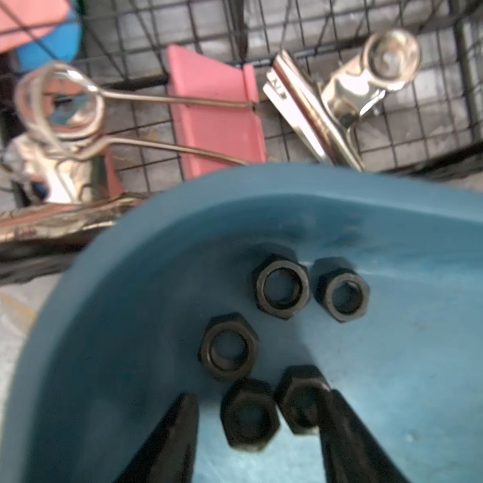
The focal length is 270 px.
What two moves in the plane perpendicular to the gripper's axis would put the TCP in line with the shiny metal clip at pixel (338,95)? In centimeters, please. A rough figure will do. 3 cm right, 9 cm up
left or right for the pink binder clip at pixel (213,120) left
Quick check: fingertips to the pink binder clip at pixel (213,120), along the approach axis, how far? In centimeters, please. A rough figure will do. 3 cm
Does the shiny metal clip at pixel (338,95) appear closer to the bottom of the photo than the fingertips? no
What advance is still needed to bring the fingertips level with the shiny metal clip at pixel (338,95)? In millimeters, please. 48 mm
